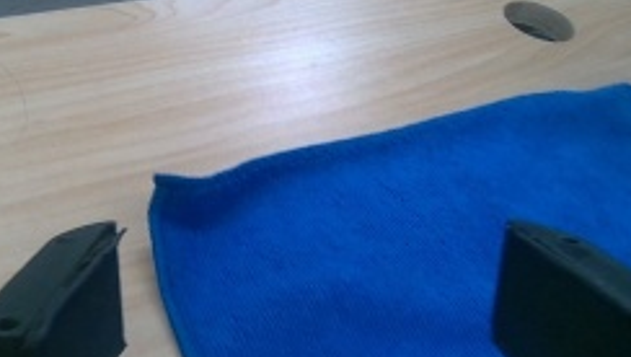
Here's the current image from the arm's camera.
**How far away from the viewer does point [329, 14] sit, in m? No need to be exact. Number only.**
0.37

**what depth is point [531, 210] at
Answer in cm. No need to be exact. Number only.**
27

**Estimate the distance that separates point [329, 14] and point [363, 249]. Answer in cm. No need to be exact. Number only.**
19

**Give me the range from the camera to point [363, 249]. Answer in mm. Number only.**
237

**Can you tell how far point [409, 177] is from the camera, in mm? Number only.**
273

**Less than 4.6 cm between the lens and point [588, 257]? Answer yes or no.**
no

